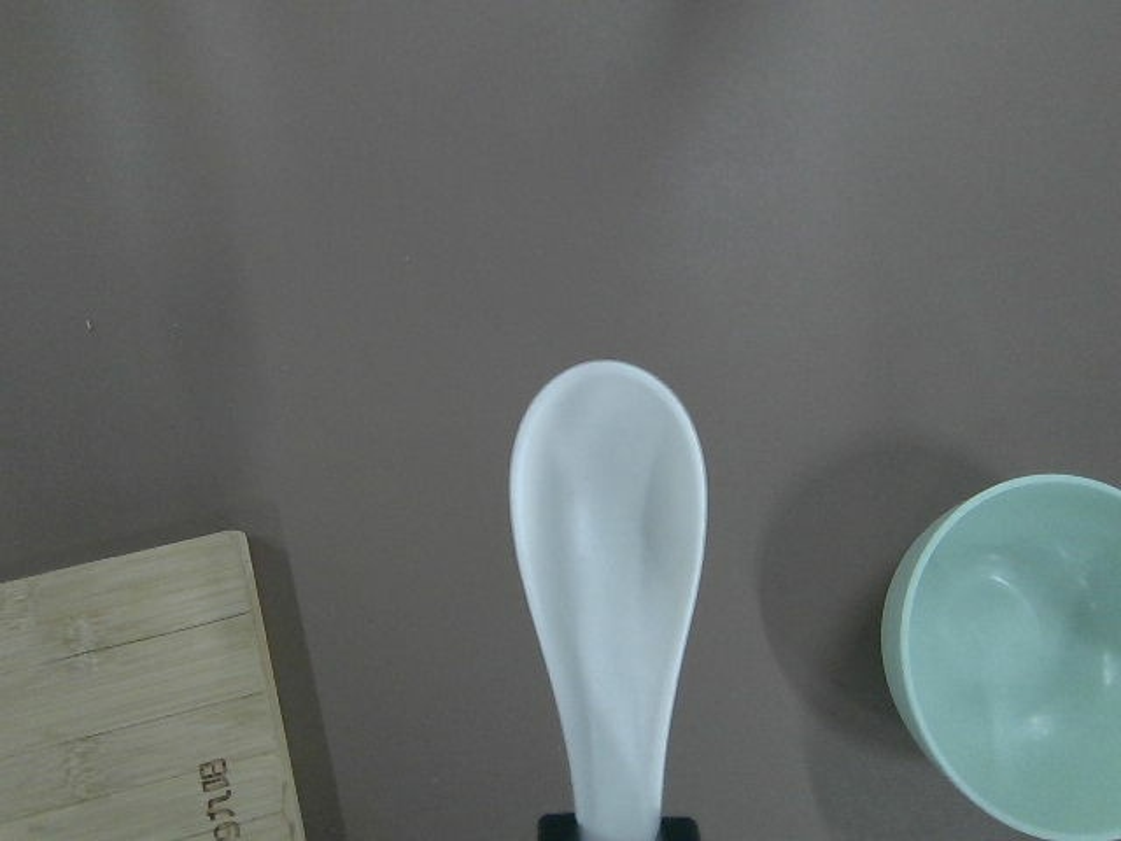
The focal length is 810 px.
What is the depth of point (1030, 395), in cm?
38.1
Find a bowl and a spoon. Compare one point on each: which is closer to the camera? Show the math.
Bowl: at (1002, 612), depth ≈ 35.3 cm
Spoon: at (605, 463), depth ≈ 17.8 cm
Comparison: 17.8 < 35.3
Closer: spoon
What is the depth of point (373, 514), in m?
0.34
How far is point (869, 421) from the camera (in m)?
0.37
